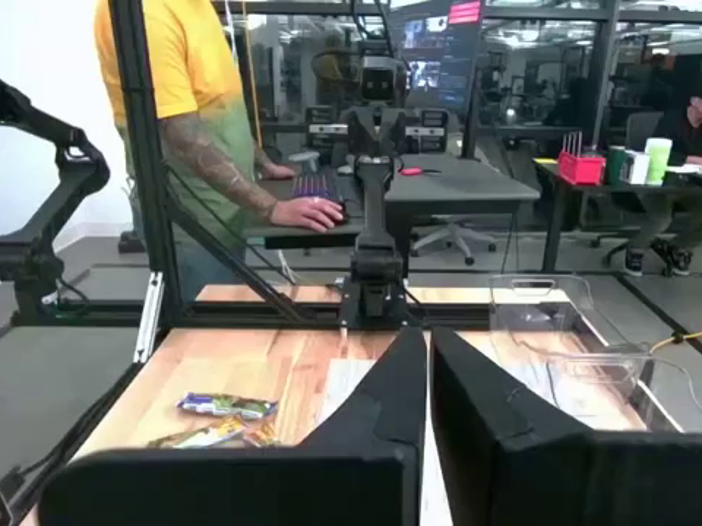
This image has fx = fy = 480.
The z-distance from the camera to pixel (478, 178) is 55 inches.
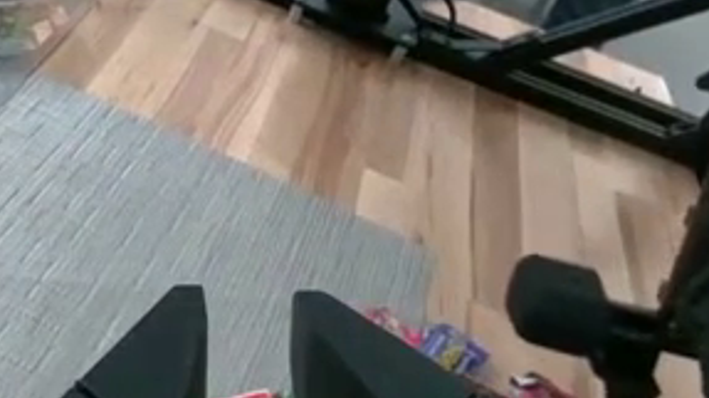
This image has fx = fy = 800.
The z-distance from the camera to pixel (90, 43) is 25 inches.
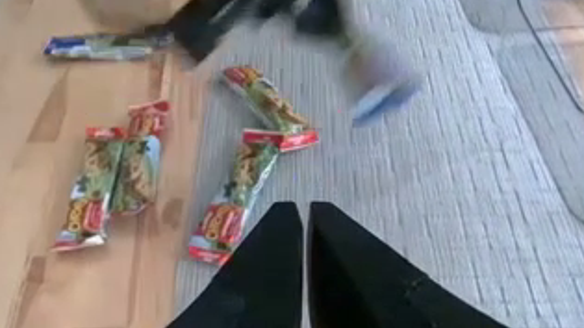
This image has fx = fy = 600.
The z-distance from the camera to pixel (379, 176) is 21 inches.
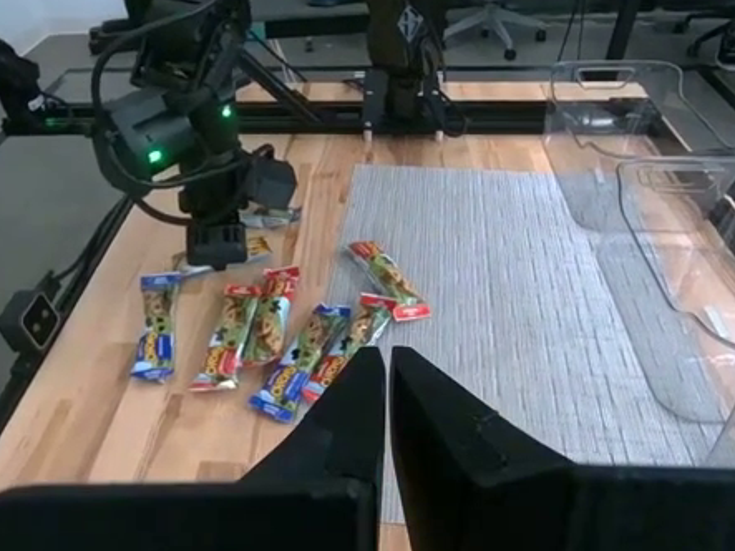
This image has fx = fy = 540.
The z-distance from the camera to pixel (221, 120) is 18 inches.
